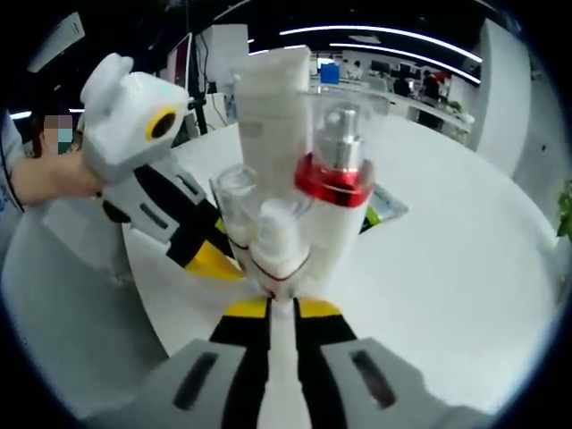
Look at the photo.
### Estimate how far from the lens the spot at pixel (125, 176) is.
approx. 96 millimeters

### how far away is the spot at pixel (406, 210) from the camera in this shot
approx. 243 millimeters

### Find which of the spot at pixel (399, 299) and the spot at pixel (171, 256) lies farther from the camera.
the spot at pixel (399, 299)

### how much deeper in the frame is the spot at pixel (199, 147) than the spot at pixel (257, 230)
approx. 372 millimeters

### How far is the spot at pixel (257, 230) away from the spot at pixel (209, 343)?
approx. 56 millimeters

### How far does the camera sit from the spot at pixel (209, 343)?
approx. 53 millimeters

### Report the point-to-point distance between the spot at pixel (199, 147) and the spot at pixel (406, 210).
approx. 505 millimeters

